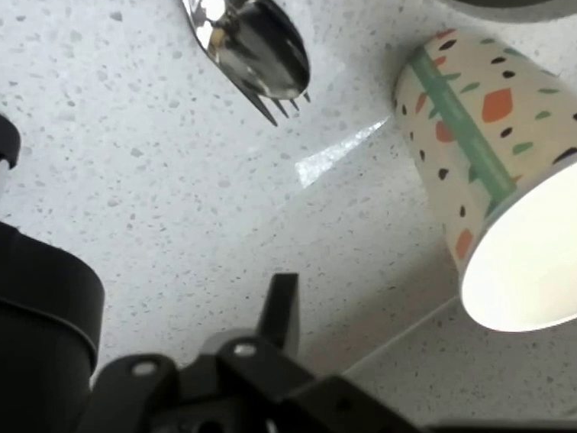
1. Work out how far the patterned paper cup at pixel (491, 122) is from the camera's viewpoint.
roughly 18.9 centimetres
2. Is the spot at (351, 168) nearer than 20 centimetres to the camera or not? Yes or no?
no
3. need distance the patterned paper cup at pixel (491, 122) to the spot at (448, 408)
roughly 22.0 centimetres
4. How far would I have to move to get from the spot at (237, 196) to the spot at (215, 289) in a straight line?
roughly 6.7 centimetres
5. Is the spot at (237, 196) less than 16 centimetres out from the lens? Yes or no?
no
6. Who's closer to the camera, the spot at (79, 428) or the spot at (200, 144)?
the spot at (79, 428)
7. How far from the camera would you say the spot at (215, 289) is?
roughly 32.1 centimetres
